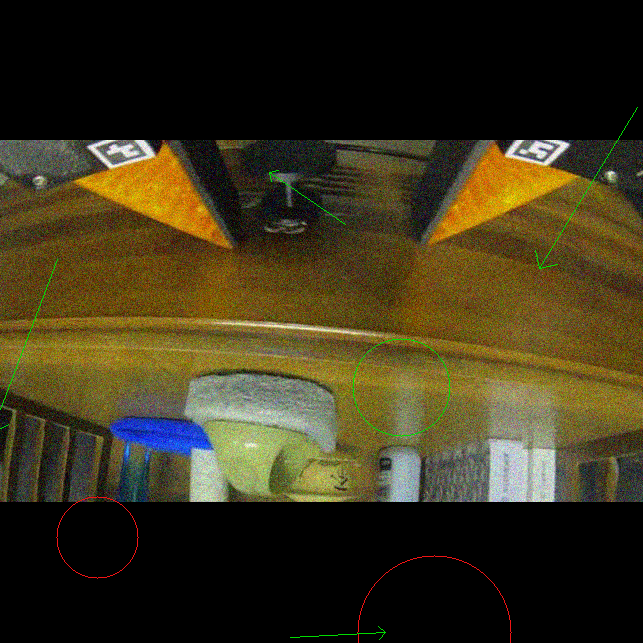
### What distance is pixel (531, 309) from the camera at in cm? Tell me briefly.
Pixel (531, 309) lies at roughly 14.4 cm from the camera.

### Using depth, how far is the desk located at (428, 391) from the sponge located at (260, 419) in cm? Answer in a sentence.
In the real scene, the desk located at (428, 391) and the sponge located at (260, 419) are separated by 7.8 cm, point to point.

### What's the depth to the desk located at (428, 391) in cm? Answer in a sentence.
The range from the camera to the desk located at (428, 391) is 16.3 cm.

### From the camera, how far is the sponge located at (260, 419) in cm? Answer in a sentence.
The distance from the camera to the sponge located at (260, 419) is 16.1 cm.

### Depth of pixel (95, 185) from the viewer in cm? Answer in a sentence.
In this image, the depth of pixel (95, 185) is roughly 9.3 cm.

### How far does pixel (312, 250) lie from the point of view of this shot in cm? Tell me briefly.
The z-distance from the camera to pixel (312, 250) is 15.2 cm.

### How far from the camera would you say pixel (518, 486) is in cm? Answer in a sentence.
Seen from the camera, pixel (518, 486) lies at a depth of 24.0 cm.

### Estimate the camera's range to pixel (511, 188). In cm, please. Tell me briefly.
The camera sees pixel (511, 188) at a depth of 10.5 cm.

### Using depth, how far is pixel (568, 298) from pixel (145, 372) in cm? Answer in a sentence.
In the real scene, pixel (568, 298) and pixel (145, 372) are separated by 21.0 cm, point to point.

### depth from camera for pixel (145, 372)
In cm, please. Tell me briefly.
Along the camera's viewing axis, pixel (145, 372) is 17.5 cm out.

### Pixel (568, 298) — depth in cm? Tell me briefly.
The z-distance from the camera to pixel (568, 298) is 14.8 cm.

